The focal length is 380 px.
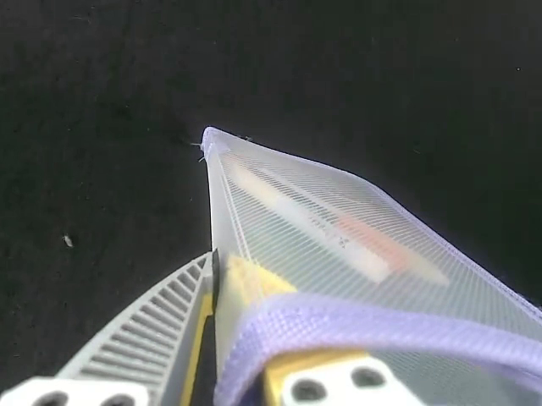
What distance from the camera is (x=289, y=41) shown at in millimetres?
286

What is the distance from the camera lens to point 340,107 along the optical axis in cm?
29.0

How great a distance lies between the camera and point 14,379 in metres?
0.24

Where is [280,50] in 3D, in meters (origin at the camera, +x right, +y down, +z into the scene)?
(0.015, -0.109, 0.285)

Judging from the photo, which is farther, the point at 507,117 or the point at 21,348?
the point at 507,117

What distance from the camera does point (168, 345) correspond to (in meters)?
0.09

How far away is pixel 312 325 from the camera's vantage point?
94 millimetres

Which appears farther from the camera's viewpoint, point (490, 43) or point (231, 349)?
point (490, 43)

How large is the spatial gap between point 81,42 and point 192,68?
75 mm

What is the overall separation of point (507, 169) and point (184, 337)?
30.8 cm

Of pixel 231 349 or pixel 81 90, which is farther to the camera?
pixel 81 90

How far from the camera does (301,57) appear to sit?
287 mm

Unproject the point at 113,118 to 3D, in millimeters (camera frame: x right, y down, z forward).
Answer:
(-99, -53, 260)

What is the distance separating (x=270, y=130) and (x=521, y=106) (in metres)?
0.21

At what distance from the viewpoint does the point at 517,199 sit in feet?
1.01

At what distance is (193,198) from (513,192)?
251mm

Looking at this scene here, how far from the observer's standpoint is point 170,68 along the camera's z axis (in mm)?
270

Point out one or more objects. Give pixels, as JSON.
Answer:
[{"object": "pouch", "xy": [339, 245]}]
